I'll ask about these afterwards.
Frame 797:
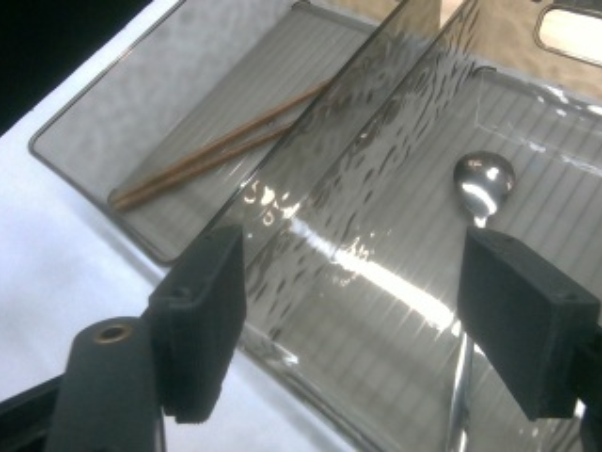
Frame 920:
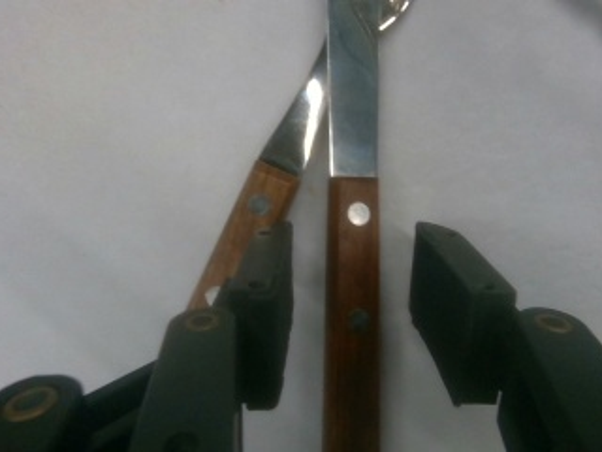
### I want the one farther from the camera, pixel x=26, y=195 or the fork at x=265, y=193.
pixel x=26, y=195

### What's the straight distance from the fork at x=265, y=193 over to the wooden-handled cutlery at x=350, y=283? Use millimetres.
roughly 32mm

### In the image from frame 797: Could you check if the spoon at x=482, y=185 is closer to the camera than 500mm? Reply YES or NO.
YES

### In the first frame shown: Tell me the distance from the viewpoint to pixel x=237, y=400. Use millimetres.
roughly 242mm

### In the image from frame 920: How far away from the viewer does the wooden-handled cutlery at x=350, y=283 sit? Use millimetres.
roughly 105mm

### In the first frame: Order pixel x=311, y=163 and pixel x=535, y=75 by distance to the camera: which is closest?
pixel x=311, y=163

